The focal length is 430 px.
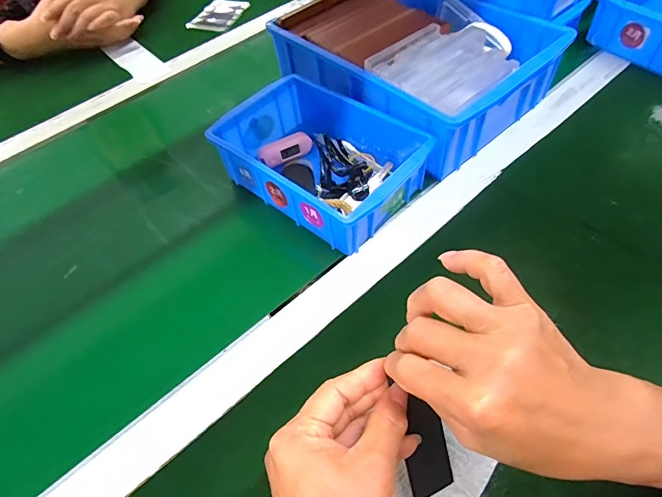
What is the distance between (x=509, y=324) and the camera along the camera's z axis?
210mm

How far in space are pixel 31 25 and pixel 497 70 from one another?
623mm

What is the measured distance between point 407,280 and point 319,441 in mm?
193

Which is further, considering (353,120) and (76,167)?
(76,167)

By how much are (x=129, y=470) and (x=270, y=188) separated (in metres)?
0.262

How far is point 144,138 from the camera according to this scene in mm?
537

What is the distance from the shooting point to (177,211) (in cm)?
45.7

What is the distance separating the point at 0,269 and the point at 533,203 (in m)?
0.540

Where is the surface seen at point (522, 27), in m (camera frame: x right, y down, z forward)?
(0.216, -0.248, 0.484)

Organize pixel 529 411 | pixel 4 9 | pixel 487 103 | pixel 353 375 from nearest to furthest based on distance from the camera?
pixel 529 411
pixel 353 375
pixel 487 103
pixel 4 9

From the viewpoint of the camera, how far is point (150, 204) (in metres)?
0.467

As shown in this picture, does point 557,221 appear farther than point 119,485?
Yes

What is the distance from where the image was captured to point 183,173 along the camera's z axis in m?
0.489

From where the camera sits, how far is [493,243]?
0.403 m

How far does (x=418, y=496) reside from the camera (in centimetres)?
26.7

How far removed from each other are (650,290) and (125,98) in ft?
2.105

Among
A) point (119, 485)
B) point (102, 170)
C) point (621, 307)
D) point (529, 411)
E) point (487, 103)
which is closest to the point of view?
point (529, 411)

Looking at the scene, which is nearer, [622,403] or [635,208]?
[622,403]

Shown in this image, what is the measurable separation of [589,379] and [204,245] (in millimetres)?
370

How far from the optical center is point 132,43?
2.195 feet

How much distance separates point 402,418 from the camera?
0.784 feet

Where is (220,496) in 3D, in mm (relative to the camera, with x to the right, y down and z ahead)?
(-76, 172, 293)

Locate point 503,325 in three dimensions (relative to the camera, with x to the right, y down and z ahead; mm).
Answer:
(85, 38, 208)
